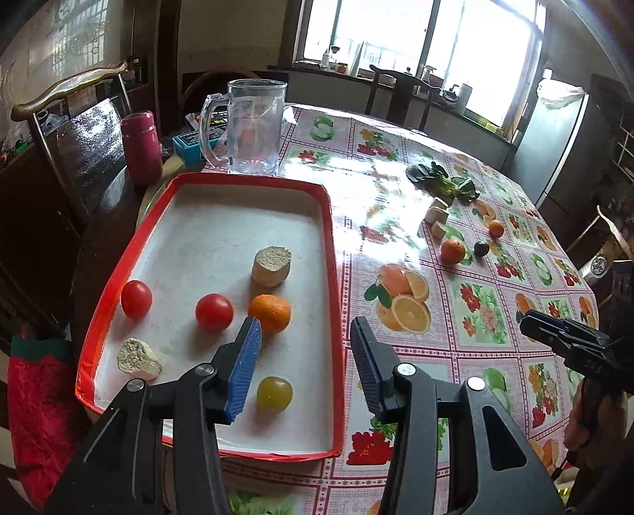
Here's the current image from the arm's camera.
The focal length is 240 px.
Operator: How far is the surface at column 165, row 151 from me, looking through this camera?
Robot: 44.6 centimetres
Operator: Who is nearer to the camera, the surface at column 260, row 317 or the surface at column 218, row 234?
Robot: the surface at column 260, row 317
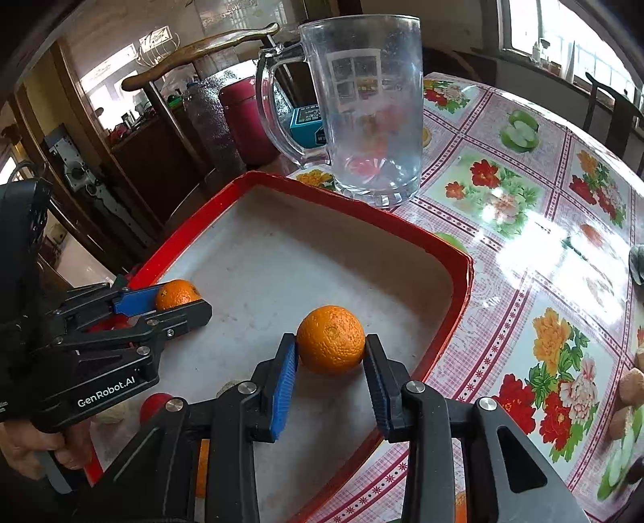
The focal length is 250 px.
Operator: How far is the surface at column 480, row 401 from me, looking through this camera?
Robot: 6.5 centimetres
Operator: Who is nearer to the camera, the surface at column 122, row 241 or the surface at column 305, row 346?
Robot: the surface at column 305, row 346
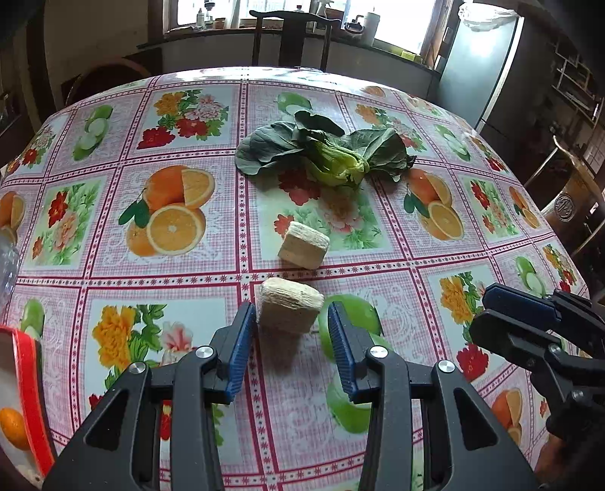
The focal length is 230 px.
Operator: How far is the surface at column 325, row 284 from me, looking through this camera?
Robot: 14.7 centimetres
Operator: Who is nearer to the camera, the surface at column 433, row 227 or the surface at column 265, row 61?
Robot: the surface at column 433, row 227
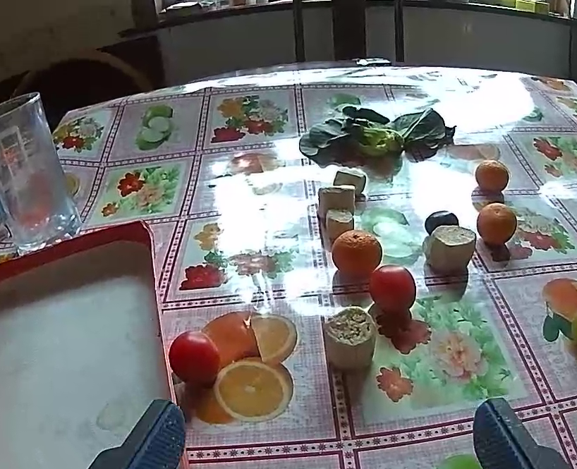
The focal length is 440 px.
Operator: How far is the surface at column 265, row 377 from me, looking through this camera?
Robot: 25.2 centimetres
Operator: Who is nearer to the camera, the surface at column 280, row 417 or the surface at column 537, row 116?
Robot: the surface at column 280, row 417
